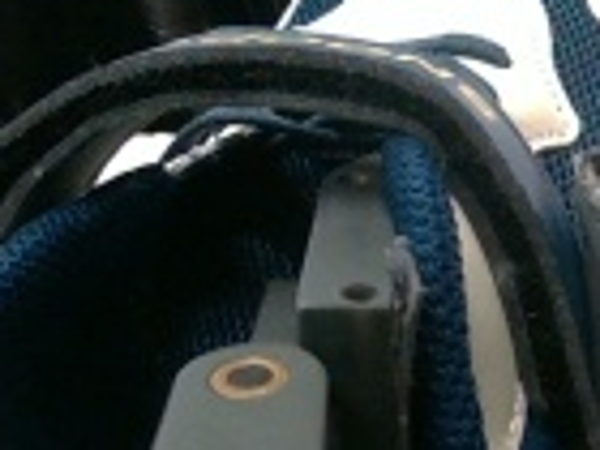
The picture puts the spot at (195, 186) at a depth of 13.0 centimetres.
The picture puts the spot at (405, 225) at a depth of 9.3 centimetres.
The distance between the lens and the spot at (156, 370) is 14.1 centimetres.
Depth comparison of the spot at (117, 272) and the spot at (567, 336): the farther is the spot at (117, 272).
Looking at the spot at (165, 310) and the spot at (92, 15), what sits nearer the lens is the spot at (165, 310).
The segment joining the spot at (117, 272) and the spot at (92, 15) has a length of 135.0 centimetres.
